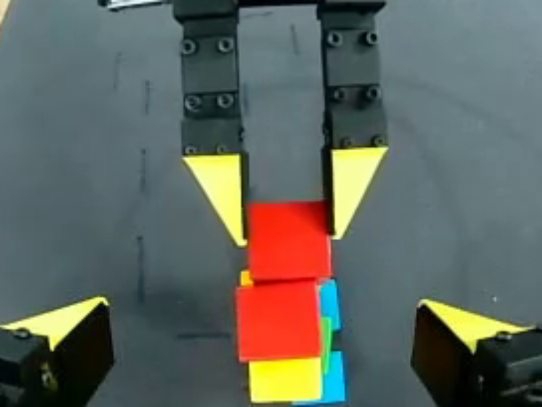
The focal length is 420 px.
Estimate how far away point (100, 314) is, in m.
0.102
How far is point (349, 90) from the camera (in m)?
0.153
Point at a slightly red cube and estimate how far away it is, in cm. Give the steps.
Position in the image: (287, 234)
Opposite edges: (250, 243), (329, 239)
Apparent span = sqrt((329 - 250)**2 + (243 - 239)**2) = 79 px
True span ~ 3.1 cm
Distance = focal length * true span / apparent span = 420 * 3.1 / 79 = 16.5 cm
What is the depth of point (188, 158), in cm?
15.4
